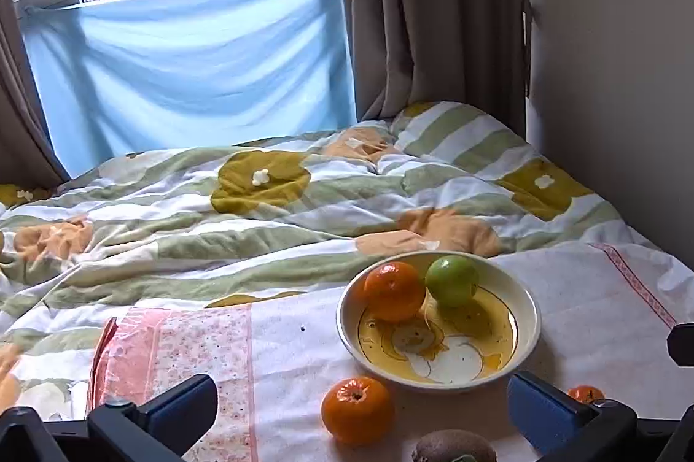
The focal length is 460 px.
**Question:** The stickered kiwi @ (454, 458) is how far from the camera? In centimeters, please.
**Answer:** 30.6 centimeters.

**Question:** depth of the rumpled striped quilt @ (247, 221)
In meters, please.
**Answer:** It's about 1.003 meters away.

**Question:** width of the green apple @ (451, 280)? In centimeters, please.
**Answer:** I'd say 5.4 centimeters.

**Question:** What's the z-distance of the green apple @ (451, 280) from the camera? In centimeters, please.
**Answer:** Its depth is about 46.1 centimeters.

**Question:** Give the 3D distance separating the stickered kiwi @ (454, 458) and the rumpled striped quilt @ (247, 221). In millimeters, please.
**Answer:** Around 809 millimeters.

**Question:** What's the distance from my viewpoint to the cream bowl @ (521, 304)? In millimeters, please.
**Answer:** Its depth is about 456 millimeters.

